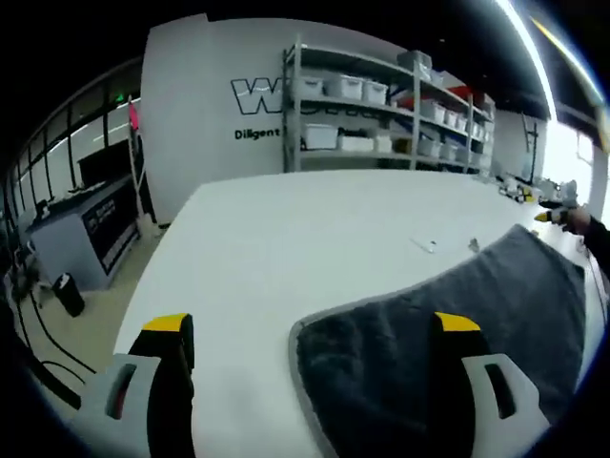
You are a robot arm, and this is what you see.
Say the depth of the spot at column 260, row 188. 60.2 centimetres.
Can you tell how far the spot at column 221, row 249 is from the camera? 30.1 centimetres.
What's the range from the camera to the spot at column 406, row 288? 22.0 centimetres.
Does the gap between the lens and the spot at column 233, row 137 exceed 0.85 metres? Yes.
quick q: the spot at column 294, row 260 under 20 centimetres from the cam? No.
